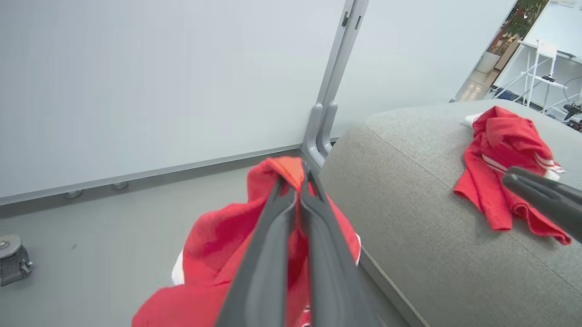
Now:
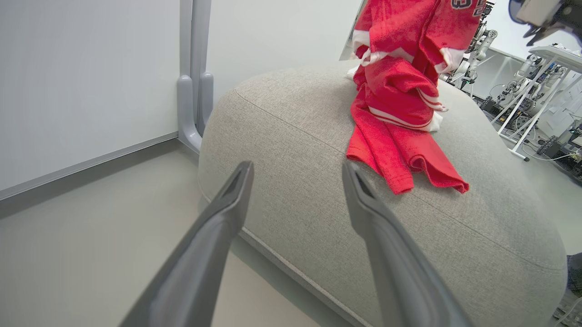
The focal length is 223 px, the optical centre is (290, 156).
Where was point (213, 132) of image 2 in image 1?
[341, 151]
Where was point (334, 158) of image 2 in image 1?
[442, 191]
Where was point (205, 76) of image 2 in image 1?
[332, 105]
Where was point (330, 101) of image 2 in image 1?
[446, 144]
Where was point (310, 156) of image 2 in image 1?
[421, 185]
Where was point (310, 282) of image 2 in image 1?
[396, 289]
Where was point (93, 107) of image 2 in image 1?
[259, 119]
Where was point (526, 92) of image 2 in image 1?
out of view
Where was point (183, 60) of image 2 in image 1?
[321, 92]
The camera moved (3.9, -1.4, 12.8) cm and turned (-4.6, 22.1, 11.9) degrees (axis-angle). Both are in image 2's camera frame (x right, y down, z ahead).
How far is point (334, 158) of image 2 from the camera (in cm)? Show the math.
Same point in image 1: (442, 191)
Lens distortion: small
Corrected for the turn = (442, 191) rotated by (4.6, -22.1, -11.9) degrees = (340, 150)
Disparity in y = 150 - 158 = -8 px, too small to triangulate
Depth by eye ~ 27.8 cm
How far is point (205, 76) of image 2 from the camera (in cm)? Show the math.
Same point in image 1: (332, 105)
Lens distortion: small
Corrected for the turn = (332, 105) rotated by (4.6, -22.1, -11.9) degrees = (232, 86)
Disparity in x = 232 - 205 = 27 px
Pixels from centre = 232 - 290 = -58 px
Depth = (focal length * move right - pixels from centre * move ahead) / disparity = (223 * 3.9 - (-58) * 12.8) / 27 = (869.7 - (-742.4)) / 27 = 1612.1 / 27 = 59.7 cm
